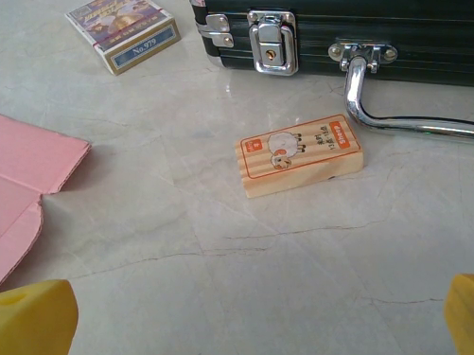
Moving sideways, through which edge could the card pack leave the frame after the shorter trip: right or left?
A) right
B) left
B)
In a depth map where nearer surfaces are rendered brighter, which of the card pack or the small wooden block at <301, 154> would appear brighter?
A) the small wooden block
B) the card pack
A)
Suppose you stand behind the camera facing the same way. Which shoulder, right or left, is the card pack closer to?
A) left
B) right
A)
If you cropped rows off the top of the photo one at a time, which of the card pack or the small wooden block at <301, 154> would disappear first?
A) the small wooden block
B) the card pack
B)
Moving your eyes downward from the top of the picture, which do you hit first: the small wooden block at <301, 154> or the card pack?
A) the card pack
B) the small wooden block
A)
